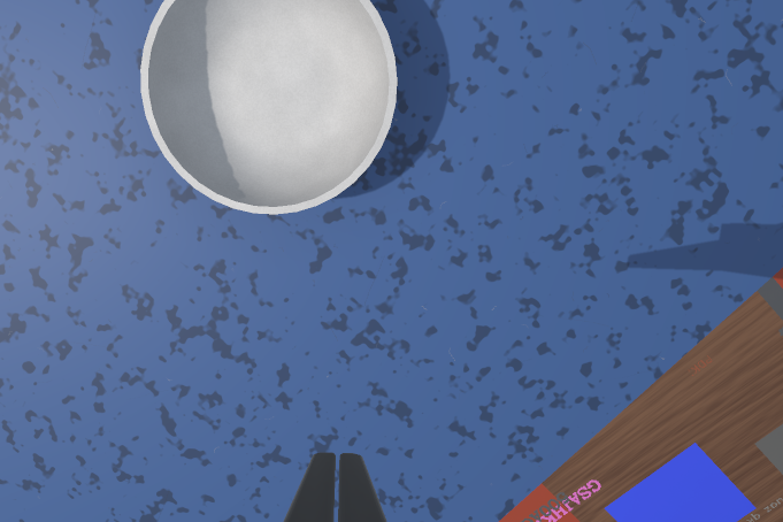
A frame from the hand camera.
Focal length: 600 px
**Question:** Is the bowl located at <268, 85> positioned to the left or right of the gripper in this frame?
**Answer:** Left

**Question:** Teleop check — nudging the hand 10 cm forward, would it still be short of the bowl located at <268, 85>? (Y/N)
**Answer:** Y

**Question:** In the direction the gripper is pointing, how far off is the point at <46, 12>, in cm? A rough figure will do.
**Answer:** 15 cm

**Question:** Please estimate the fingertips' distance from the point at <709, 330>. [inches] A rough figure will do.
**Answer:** 9 in

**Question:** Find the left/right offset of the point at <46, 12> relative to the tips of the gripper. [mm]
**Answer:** Left by 127 mm

